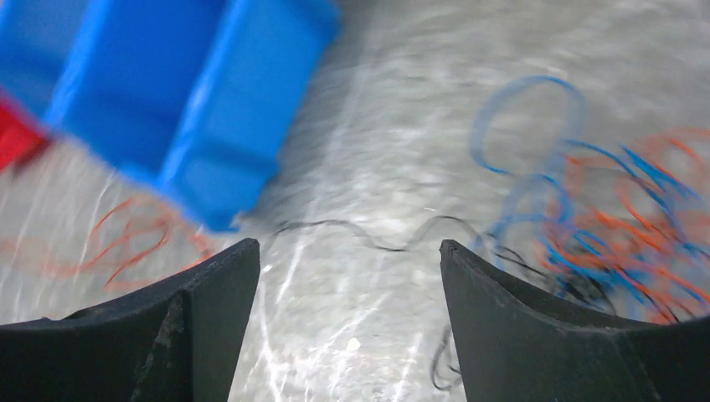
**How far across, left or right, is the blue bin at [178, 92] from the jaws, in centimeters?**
left 18.4

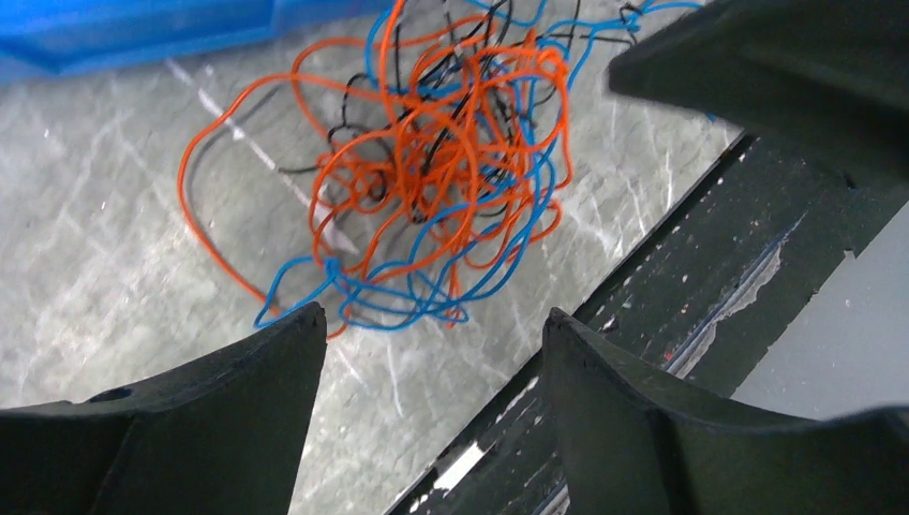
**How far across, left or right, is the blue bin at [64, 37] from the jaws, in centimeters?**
left 9.9

